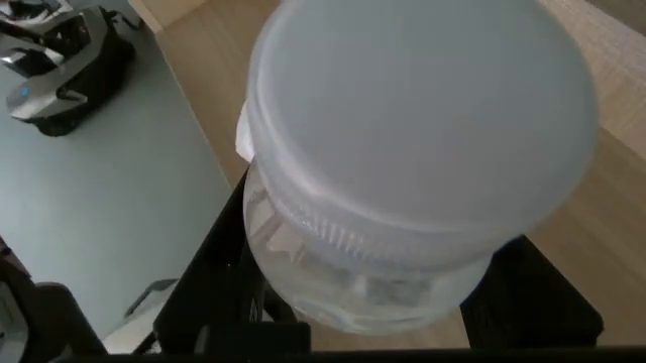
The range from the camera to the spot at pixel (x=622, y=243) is thirty-eight centimetres.
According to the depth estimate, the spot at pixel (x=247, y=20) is sixty-nine centimetres from the camera.
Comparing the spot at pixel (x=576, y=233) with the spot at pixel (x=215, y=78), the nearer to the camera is the spot at pixel (x=576, y=233).
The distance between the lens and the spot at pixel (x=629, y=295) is thirty-six centimetres.
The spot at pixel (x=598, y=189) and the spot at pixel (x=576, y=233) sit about six centimetres from each other.
